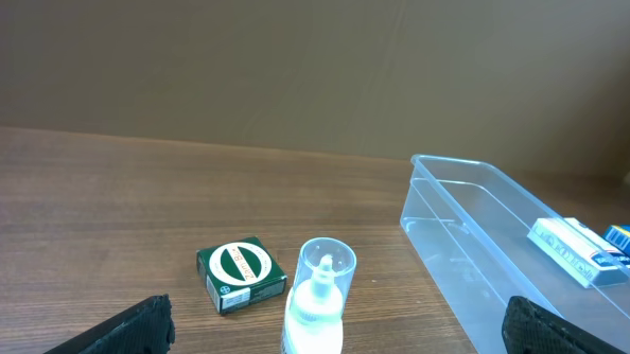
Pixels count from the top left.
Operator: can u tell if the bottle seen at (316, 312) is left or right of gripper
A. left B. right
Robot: A. left
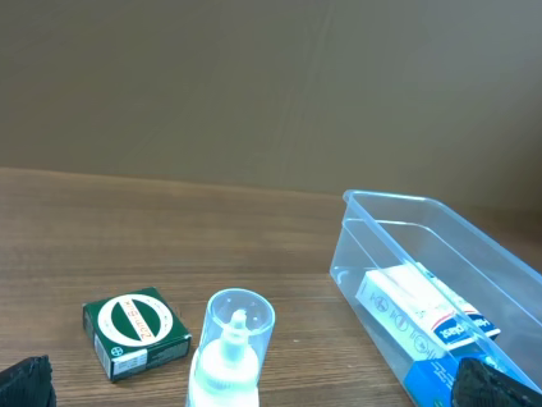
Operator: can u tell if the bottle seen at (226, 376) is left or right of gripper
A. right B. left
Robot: B. left
